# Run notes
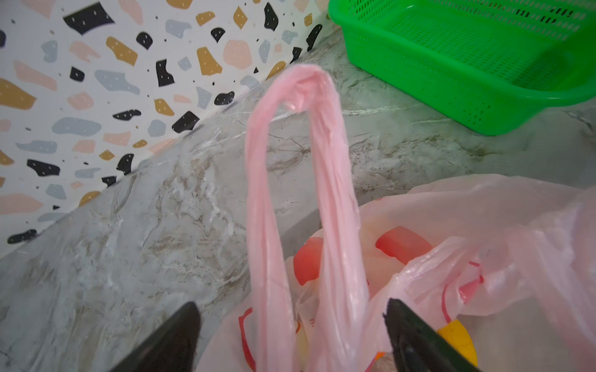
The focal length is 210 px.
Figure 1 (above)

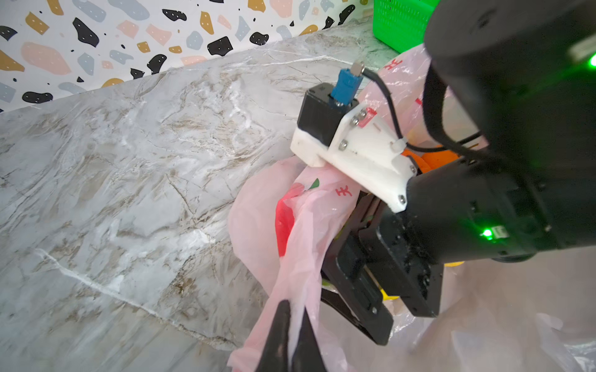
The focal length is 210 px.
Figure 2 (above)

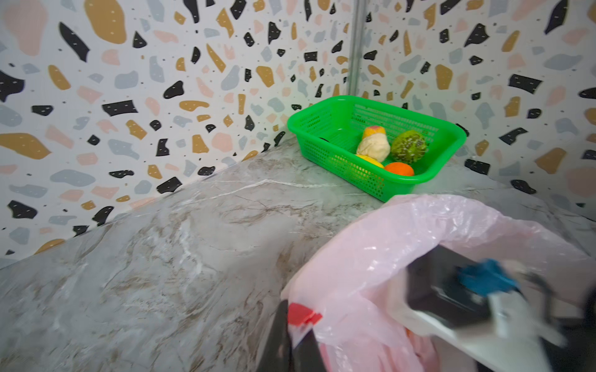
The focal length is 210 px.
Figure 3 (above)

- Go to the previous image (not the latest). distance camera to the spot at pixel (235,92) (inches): 16.5
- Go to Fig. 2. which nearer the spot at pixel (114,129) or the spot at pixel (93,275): spot at pixel (93,275)
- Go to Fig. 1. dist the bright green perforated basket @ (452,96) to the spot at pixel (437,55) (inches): 2.5
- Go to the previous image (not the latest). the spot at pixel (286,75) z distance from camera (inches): 17.4
